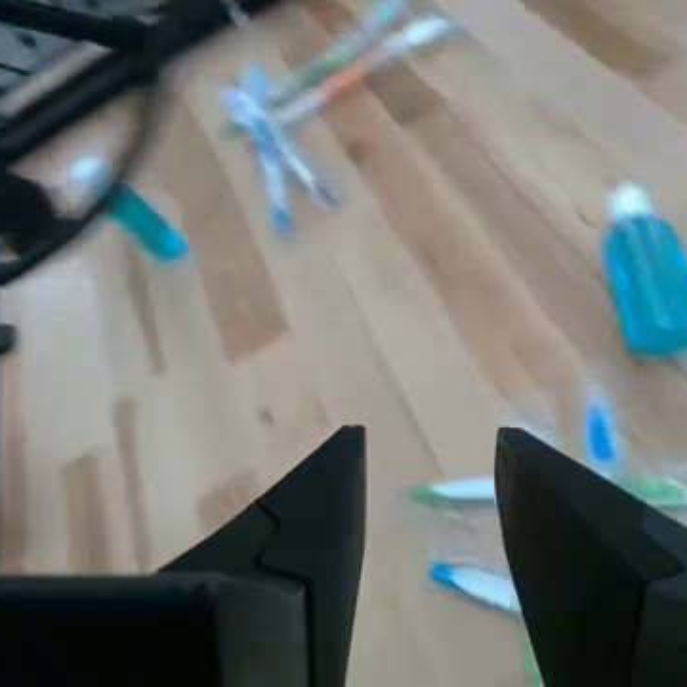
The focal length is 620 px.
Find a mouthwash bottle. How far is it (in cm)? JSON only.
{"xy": [659, 302], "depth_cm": 29.0}
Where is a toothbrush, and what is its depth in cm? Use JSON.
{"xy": [489, 588], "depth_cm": 26.9}
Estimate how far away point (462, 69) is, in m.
0.459
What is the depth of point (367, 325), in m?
0.371
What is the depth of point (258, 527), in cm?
6.9
